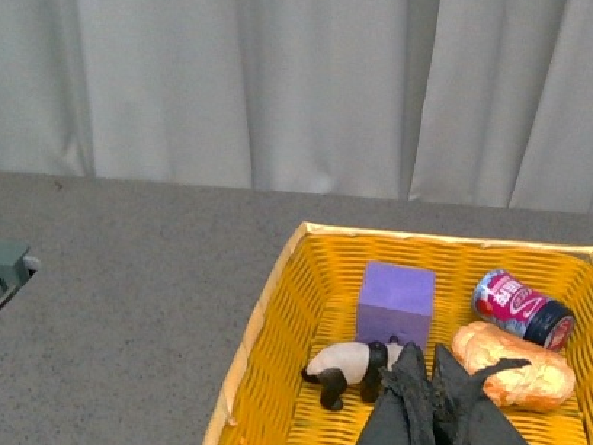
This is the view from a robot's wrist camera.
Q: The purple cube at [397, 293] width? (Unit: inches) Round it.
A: Approx. 2 inches.
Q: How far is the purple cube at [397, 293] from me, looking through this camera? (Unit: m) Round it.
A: Approx. 0.46 metres.
